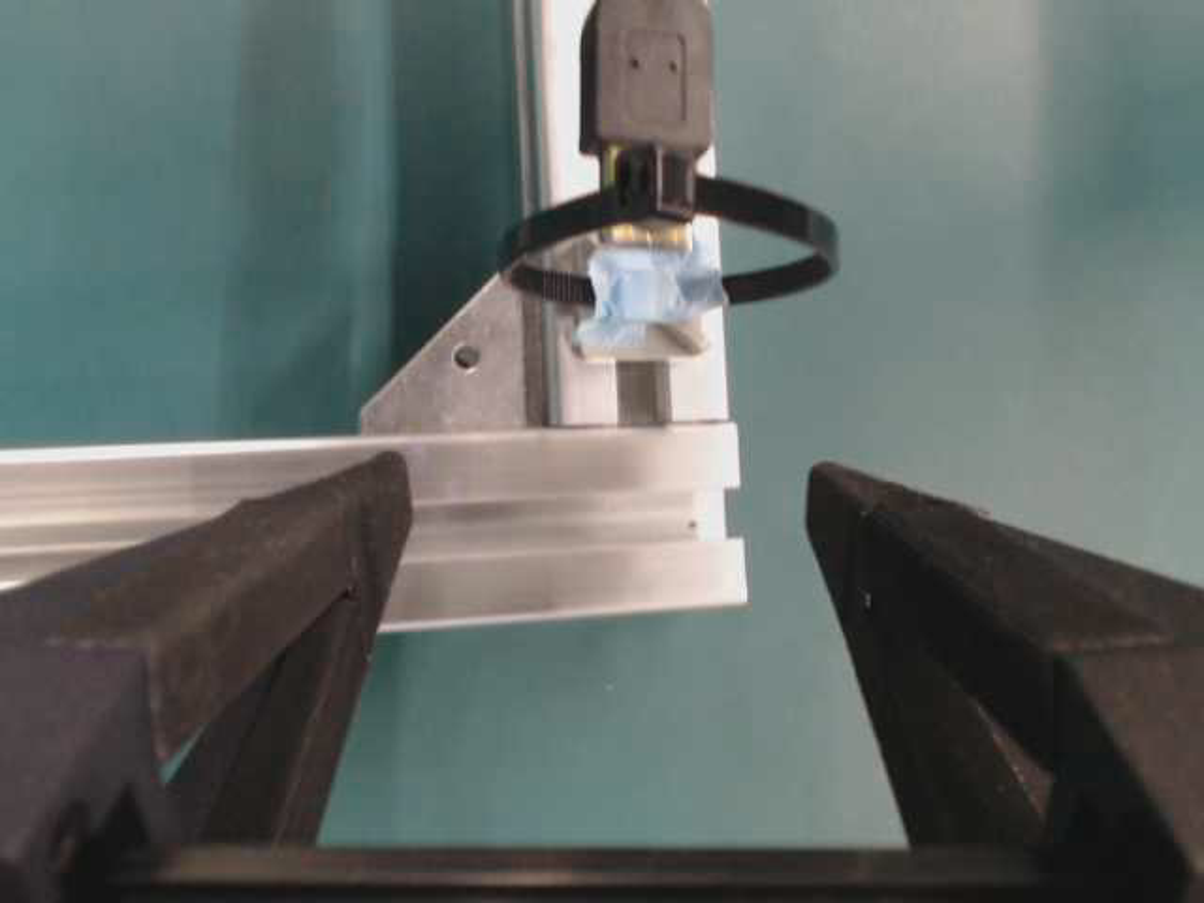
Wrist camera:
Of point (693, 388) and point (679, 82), point (679, 82) is higher.
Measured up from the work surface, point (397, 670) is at 0.0 centimetres.
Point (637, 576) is 2.8 centimetres above the work surface.
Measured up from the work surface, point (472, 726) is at 0.0 centimetres.
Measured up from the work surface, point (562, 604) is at 2.8 centimetres.
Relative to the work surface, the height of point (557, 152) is 2.5 centimetres.
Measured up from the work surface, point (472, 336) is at 2.4 centimetres.
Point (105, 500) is 2.9 centimetres above the work surface.
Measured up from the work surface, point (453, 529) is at 2.7 centimetres.
